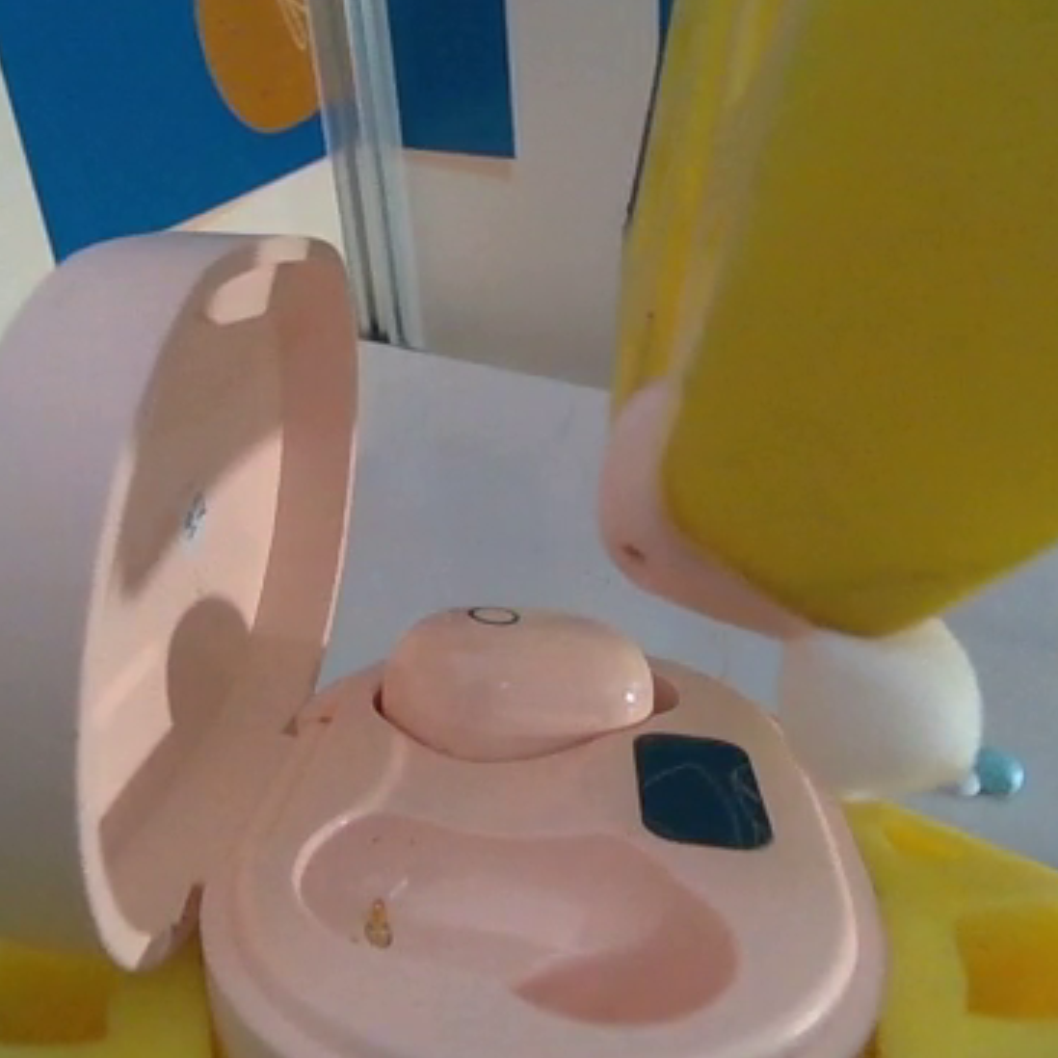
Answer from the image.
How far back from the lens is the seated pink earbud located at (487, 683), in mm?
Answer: 81 millimetres
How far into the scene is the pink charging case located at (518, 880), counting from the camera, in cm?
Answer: 6.6 centimetres
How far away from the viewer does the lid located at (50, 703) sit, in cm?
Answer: 4.9 centimetres
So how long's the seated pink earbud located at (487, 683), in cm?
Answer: 2.0 centimetres
